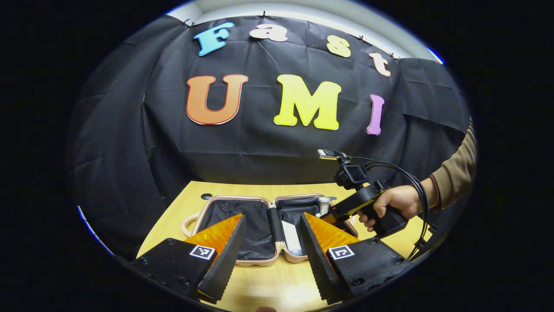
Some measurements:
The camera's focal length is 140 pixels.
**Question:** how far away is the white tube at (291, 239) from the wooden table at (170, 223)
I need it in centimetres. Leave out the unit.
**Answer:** 40.4

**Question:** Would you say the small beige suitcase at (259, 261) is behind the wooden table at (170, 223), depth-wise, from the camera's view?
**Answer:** No.

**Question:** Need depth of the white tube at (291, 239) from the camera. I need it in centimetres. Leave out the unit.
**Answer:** 34.3

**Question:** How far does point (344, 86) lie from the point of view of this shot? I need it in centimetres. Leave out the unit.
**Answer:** 59.7

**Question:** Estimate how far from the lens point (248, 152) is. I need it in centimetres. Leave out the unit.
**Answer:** 65.8

